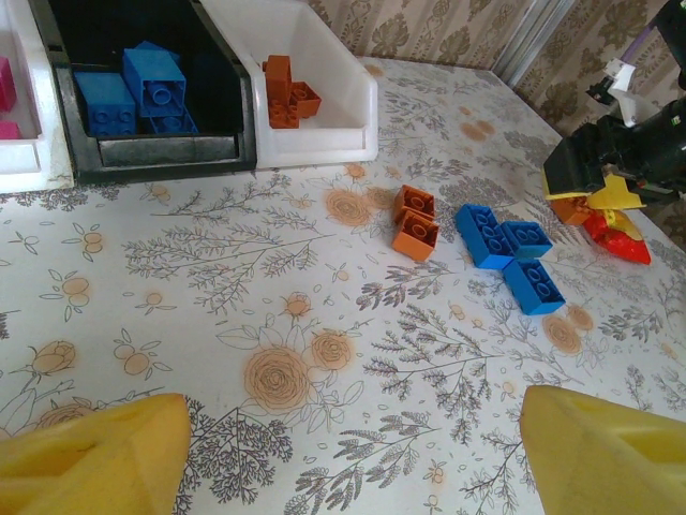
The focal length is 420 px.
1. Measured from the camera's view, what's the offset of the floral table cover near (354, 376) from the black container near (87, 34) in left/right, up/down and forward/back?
right 21.8 centimetres, down 25.9 centimetres, back 7.1 centimetres
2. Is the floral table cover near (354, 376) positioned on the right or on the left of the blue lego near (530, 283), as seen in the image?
left
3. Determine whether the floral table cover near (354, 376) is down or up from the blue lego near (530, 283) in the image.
down
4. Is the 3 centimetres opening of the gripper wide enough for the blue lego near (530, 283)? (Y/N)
N
